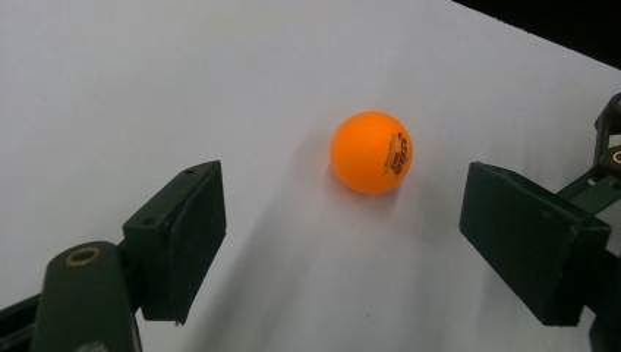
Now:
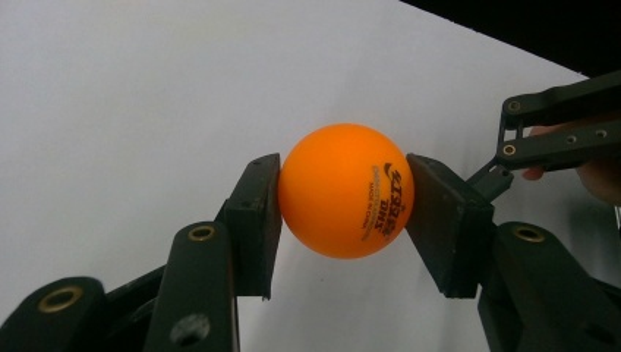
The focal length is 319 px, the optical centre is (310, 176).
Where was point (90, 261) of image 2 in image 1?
hidden
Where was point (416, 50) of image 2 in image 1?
[464, 51]
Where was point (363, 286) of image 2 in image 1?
[419, 324]
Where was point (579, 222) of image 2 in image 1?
out of view
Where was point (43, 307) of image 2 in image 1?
on the gripper
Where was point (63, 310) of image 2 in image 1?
on the gripper
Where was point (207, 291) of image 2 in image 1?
on the gripper
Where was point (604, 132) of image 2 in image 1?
out of view
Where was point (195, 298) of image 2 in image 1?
on the gripper
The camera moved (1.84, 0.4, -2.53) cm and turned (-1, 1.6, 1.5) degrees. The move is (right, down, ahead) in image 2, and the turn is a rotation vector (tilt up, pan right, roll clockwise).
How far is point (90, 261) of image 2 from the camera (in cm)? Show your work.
In image 1: hidden, so can't triangulate
Depth ≈ 15.2 cm
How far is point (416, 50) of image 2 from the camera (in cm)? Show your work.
In image 1: (464, 51)
Lens distortion: small
Without the rotation = (464, 51) rotated by (1, -1.6, -1.5) degrees = (451, 42)
Parallax in x = 451 - 416 = 35 px
Pixels from centre = 451 - 310 = 141 px
Depth = (focal length × move right - pixels from centre × move ahead) / parallax = (319 × 1.84 - 141 × (-2.53)) / 35 = (586.96 - (-356.73)) / 35 = 943.69 / 35 = 27.0 cm
